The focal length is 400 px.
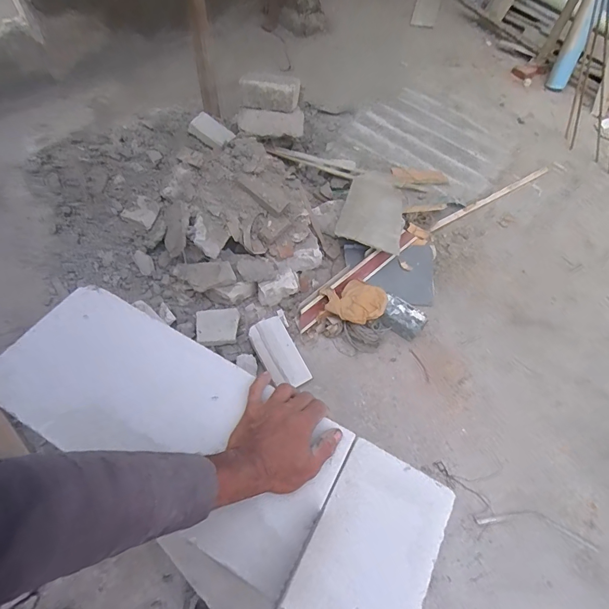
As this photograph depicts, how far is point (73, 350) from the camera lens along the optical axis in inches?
22.06

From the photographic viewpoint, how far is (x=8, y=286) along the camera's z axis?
4.009 feet

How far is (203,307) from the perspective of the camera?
117.2 cm

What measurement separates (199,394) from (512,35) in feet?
8.26

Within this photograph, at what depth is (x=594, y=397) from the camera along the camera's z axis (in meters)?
1.11

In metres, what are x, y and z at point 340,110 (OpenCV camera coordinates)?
(0.153, -0.834, 1.722)

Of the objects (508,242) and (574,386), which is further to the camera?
(508,242)

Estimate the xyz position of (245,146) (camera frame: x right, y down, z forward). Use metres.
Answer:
(-0.171, -0.464, 1.172)

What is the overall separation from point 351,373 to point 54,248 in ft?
3.31

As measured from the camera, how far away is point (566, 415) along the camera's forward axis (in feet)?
3.55

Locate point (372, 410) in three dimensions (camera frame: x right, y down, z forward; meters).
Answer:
(0.181, 0.279, 1.056)

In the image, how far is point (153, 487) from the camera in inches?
13.08

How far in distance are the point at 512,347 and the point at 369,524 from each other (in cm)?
91.8

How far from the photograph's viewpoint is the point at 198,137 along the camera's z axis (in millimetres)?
1211

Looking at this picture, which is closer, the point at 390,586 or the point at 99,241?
the point at 390,586

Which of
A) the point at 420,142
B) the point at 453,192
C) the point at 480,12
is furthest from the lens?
the point at 480,12

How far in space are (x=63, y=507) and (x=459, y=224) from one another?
4.578 feet

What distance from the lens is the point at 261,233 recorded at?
1.14m

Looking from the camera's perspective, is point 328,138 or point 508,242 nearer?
point 508,242

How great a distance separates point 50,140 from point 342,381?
1.50 metres

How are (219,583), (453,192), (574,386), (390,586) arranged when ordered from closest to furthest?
(390,586) < (219,583) < (574,386) < (453,192)

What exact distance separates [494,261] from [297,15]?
1565 mm

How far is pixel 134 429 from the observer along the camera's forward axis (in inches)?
19.61
